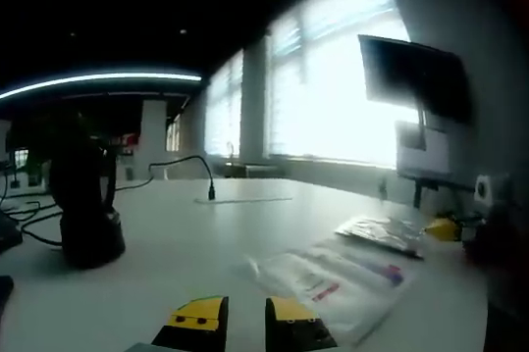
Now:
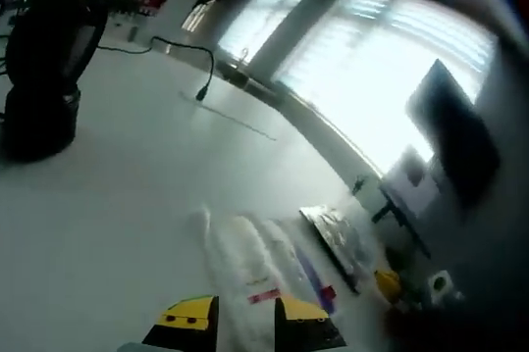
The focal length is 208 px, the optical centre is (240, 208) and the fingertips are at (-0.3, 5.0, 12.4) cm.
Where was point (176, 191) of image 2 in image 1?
[221, 258]
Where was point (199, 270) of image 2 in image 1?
[259, 293]
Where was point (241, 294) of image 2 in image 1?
[302, 297]
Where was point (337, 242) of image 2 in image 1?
[380, 234]
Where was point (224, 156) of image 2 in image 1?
[251, 225]
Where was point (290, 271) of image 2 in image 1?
[343, 268]
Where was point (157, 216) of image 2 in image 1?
[211, 274]
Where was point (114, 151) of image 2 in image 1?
[161, 249]
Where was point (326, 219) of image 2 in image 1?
[361, 224]
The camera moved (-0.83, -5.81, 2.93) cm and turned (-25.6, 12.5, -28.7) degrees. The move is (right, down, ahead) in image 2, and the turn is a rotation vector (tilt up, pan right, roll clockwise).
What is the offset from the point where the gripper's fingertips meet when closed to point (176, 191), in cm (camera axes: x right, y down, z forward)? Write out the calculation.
Same point in image 1: (221, 258)
Lens distortion: small
Without the rotation = (221, 258) rotated by (25.6, -12.5, 28.7) degrees = (175, 139)
Parallax in y = 139 - 191 = -52 px
Pixels from centre = 139 - 208 = -69 px
Depth = (focal length * move down - pixels from centre * move ahead) / parallax = (208 * (-5.81) - (-69) * 2.93) / (-52) = (-1208.48 - (-202.17)) / (-52) = -1006.31 / (-52) = 19.4 cm
Right of the camera: about -6.2 cm
Down from the camera: about -1.6 cm
From the fingertips = (right, down, depth) - fingertips = (-6.2, -1.6, 19.4) - (-0.3, 5.0, 12.4) = (-5.9, -6.6, 7.0) cm
Would closing now pinch that exact spot? no
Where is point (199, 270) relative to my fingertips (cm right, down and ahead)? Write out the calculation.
Same point in image 1: (259, 293)
Lens distortion: small
Without the rotation = (259, 293) rotated by (25.6, -12.5, 28.7) degrees = (196, 187)
Parallax in y = 187 - 270 = -83 px
Pixels from centre = 187 - 208 = -21 px
Depth = (focal length * move down - pixels from centre * move ahead) / parallax = (208 * (-5.81) - (-21) * 2.93) / (-83) = (-1208.48 - (-61.53)) / (-83) = -1146.95 / (-83) = 13.8 cm
Right of the camera: about -2.8 cm
Down from the camera: about 4.3 cm
From the fingertips = (right, down, depth) - fingertips = (-2.8, 4.3, 13.8) - (-0.3, 5.0, 12.4) = (-2.5, -0.7, 1.4) cm
Would closing now pinch that exact spot? maybe
